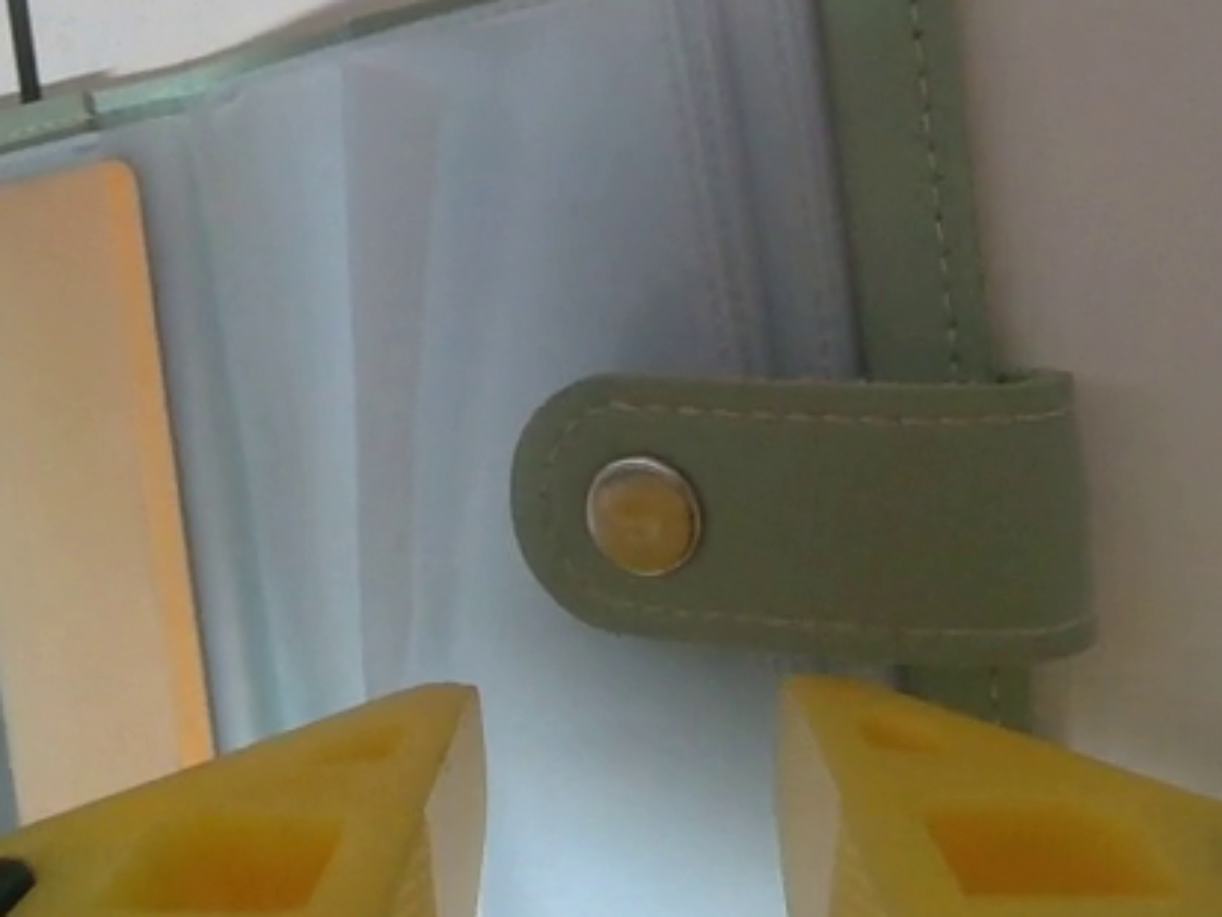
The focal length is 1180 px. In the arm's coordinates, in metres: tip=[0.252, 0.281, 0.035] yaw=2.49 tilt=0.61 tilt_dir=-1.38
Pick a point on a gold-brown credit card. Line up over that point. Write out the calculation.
Gold-brown credit card: at (75, 476)
Where the gripper would land: (716, 664)
Offset right in the image ≈ -0.080 m
Offset up in the image ≈ 0.012 m
Image right, in the arm's axes = (cos(yaw), sin(yaw)) = (cos(2.49), sin(2.49)) = (-0.795, 0.606)
Image up, in the arm's axes = (-sin(yaw), cos(yaw)) = (-0.606, -0.795)
Move = offset right × image right + offset up × image up = -0.080 × (-0.795, 0.606) + 0.012 × (-0.606, -0.795) = (0.056, -0.058) m
Target = tip + move = (0.252, 0.281) + (0.056, -0.058) = (0.308, 0.223) m
Length of the move = √(0.056² + (-0.058)²) = 0.081 m
Lined up before moving (within 0.02 m)? 0.081 ≥ 0.02, so no
